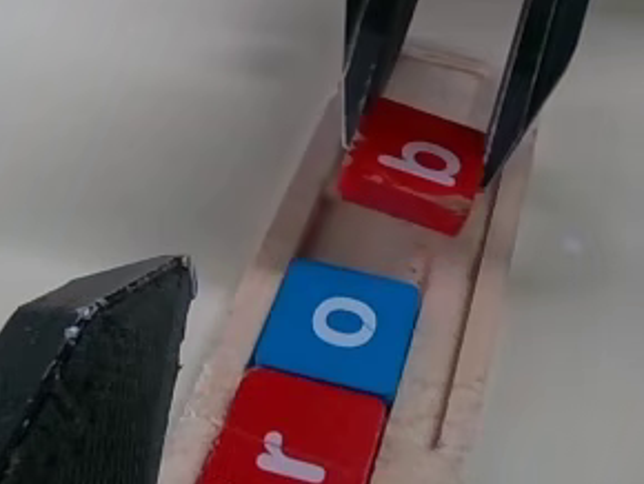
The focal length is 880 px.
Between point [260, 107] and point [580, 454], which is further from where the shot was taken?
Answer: Point [260, 107]
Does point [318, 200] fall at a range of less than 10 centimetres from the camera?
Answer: No
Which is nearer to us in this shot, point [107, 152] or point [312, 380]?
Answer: Point [312, 380]
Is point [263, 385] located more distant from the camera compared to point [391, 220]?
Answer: No
